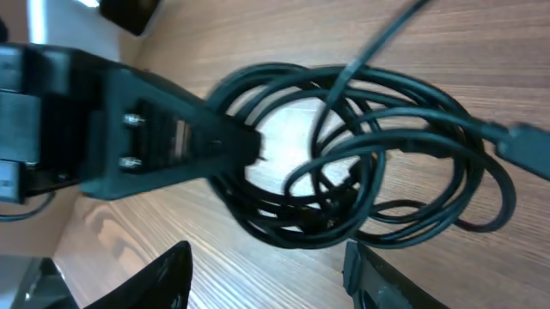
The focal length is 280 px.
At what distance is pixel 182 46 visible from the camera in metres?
0.68

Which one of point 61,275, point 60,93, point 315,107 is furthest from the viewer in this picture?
point 61,275

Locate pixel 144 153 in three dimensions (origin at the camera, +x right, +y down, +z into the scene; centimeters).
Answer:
(-6.3, 0.0, 13.7)

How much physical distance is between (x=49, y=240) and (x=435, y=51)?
96.4 cm

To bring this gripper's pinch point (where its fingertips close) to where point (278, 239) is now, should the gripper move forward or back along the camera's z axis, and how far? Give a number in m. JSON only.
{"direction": "forward", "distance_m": 0.066}

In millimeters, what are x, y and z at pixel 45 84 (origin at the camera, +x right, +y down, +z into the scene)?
(-90, -28, 110)

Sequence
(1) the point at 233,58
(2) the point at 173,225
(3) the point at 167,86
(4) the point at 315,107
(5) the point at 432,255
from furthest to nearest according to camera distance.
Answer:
(1) the point at 233,58
(2) the point at 173,225
(4) the point at 315,107
(5) the point at 432,255
(3) the point at 167,86

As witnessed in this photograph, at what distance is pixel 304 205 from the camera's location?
6.38 inches

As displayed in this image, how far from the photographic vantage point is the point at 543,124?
243 millimetres

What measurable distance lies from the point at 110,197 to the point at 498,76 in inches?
13.69

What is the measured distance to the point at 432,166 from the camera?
28.4 cm

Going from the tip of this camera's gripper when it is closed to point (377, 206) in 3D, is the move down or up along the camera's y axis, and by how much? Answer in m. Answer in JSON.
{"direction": "down", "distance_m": 0.023}

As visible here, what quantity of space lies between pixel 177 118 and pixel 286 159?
0.871ft

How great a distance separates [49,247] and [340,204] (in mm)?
900

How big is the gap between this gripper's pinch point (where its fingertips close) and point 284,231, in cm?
6.7

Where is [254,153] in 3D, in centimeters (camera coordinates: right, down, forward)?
(-0.9, 0.0, 14.5)

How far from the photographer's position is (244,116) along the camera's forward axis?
0.468ft

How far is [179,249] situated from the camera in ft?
0.28

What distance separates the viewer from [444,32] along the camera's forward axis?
1.043 feet

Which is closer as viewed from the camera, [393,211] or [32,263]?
[393,211]

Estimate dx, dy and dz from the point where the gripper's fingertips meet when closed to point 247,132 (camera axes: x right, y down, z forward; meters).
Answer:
(-0.012, -0.046, 0.046)

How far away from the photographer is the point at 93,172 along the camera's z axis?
0.13 metres

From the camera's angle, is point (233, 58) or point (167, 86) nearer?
point (167, 86)

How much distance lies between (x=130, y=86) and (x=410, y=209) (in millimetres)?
274

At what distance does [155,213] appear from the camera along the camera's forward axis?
1.754 feet

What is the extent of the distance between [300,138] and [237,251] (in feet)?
0.60

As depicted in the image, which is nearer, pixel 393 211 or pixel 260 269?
pixel 393 211
